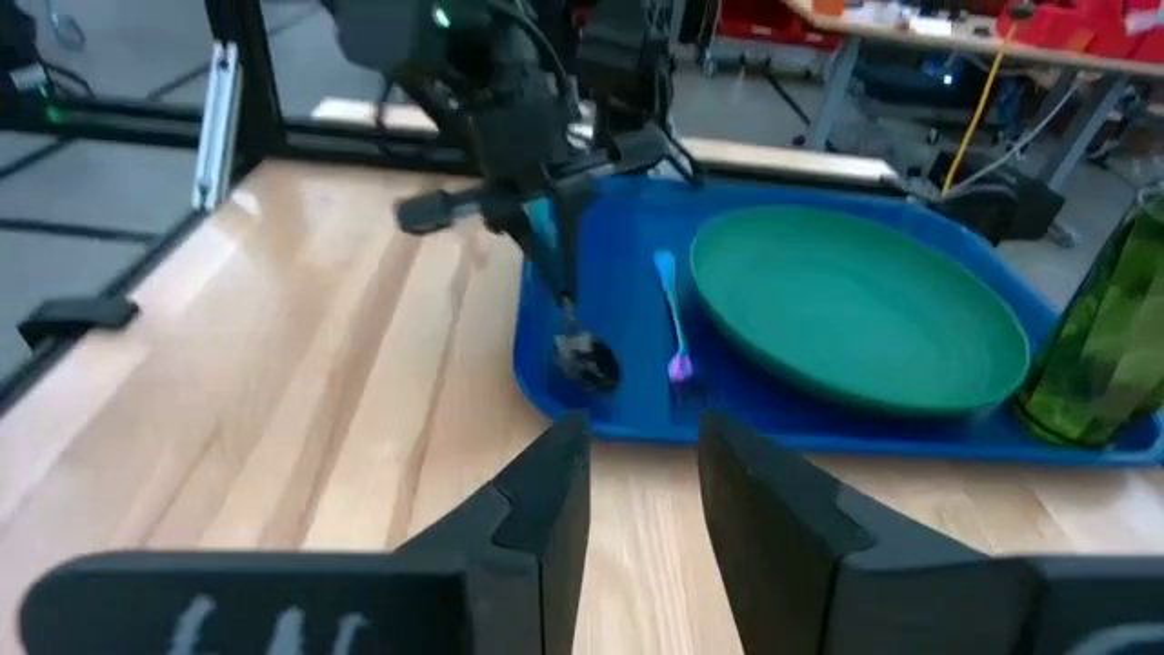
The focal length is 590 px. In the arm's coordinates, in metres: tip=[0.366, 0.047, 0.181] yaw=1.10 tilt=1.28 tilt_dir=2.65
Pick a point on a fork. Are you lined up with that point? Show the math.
Fork: at (681, 341)
Spot straight below the gripper: below the image
Gap right in the image: about 0.072 m
Gap up in the image: about 0.256 m
Image right, in the arm's axes = (cos(yaw), sin(yaw)) = (cos(1.10), sin(1.10)) = (0.454, 0.891)
Image up, in the arm's axes = (-sin(yaw), cos(yaw)) = (-0.891, 0.454)
Move = gap right * image right + gap up * image up = 0.072 * (0.454, 0.891) + 0.256 * (-0.891, 0.454) = (-0.195, 0.180) m
New position = tip + move = (0.366, 0.047) + (-0.195, 0.180) = (0.171, 0.227) m
Length of the move = sqrt((-0.195)^2 + 0.180^2) = 0.265 m
Lined up (within 0.02 m)? 0.265 >= 0.02, so no
